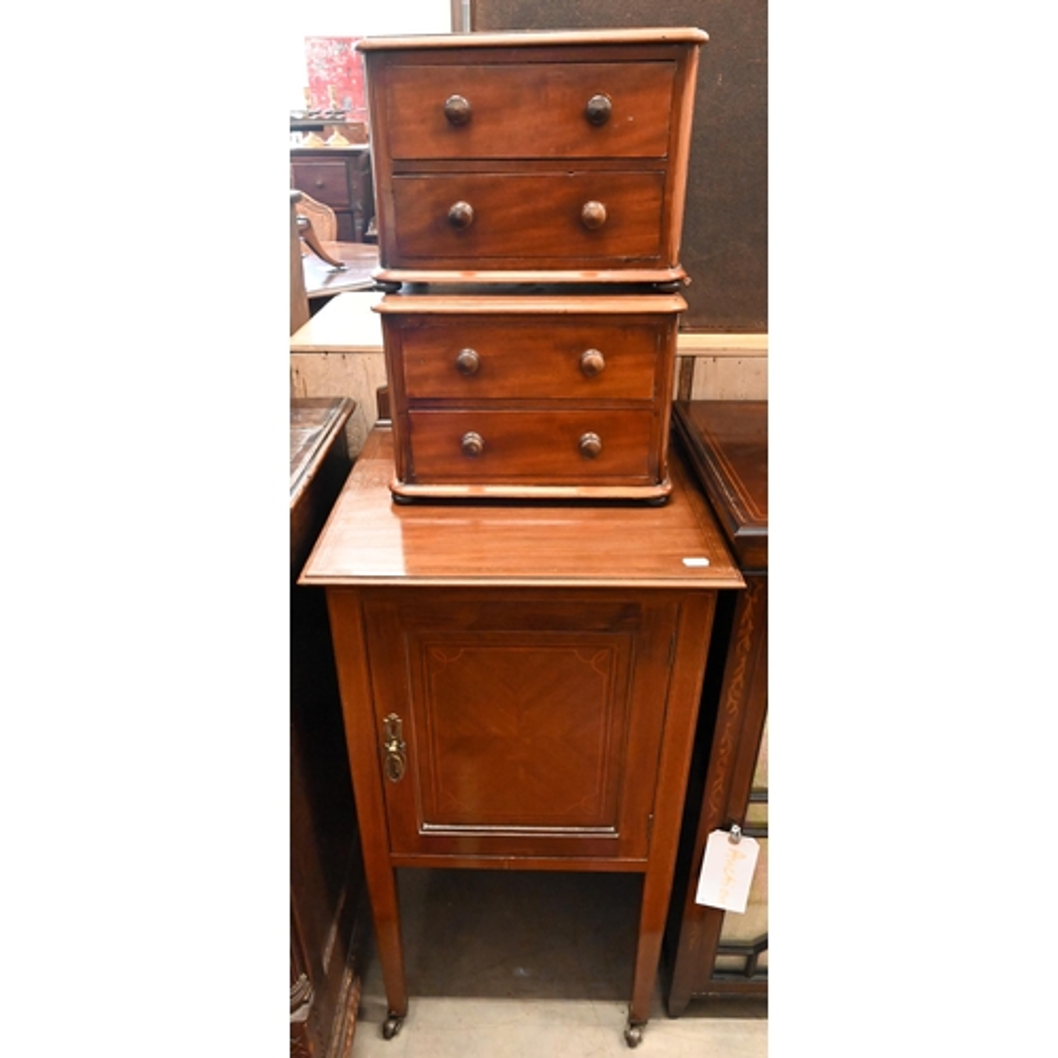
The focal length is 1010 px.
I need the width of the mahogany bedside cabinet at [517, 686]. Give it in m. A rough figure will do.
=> 0.39
